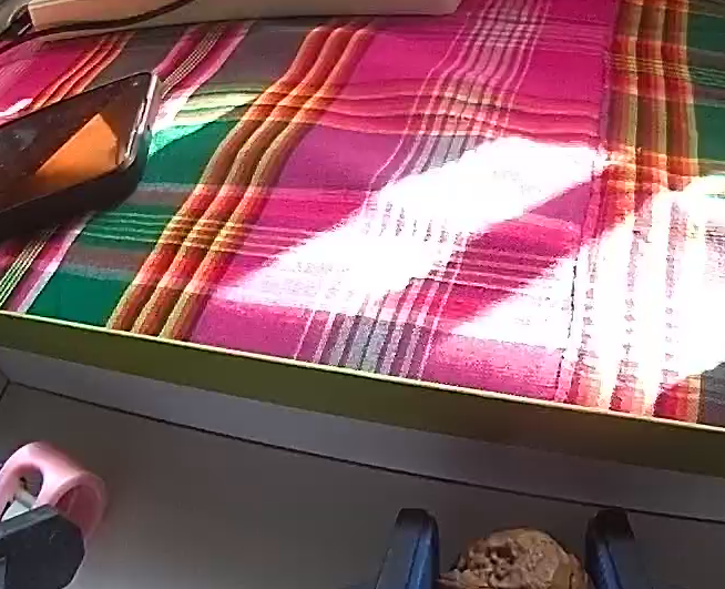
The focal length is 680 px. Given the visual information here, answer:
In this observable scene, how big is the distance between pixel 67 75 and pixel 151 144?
11.7cm

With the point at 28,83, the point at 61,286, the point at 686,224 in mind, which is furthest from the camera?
the point at 28,83

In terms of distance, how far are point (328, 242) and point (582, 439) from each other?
0.340ft

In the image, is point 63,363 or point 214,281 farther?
point 214,281

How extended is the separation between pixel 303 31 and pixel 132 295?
15.0 cm

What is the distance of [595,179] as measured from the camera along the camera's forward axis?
0.637ft

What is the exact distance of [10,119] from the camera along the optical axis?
0.989 feet

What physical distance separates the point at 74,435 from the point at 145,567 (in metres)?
0.044

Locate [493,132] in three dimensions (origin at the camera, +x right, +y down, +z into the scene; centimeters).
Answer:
(4.1, -5.3, 21.6)

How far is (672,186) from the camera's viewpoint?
0.187m

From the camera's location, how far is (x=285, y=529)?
13.9 centimetres

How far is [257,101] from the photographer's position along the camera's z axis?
253mm

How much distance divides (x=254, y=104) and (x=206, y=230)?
67 mm

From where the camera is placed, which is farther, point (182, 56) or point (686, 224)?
point (182, 56)

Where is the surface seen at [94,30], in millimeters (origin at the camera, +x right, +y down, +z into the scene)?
(-154, -147, 342)

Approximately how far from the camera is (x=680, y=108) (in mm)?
215

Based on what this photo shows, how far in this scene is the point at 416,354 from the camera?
0.535ft

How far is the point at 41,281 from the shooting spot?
211 mm

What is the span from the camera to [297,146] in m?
0.226

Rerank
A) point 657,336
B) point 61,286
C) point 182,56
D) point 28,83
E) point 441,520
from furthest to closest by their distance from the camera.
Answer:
1. point 28,83
2. point 182,56
3. point 61,286
4. point 657,336
5. point 441,520

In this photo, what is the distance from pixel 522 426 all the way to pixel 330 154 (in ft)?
0.436

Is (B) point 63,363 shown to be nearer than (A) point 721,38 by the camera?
Yes

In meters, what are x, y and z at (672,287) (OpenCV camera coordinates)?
(0.079, -0.003, 0.163)
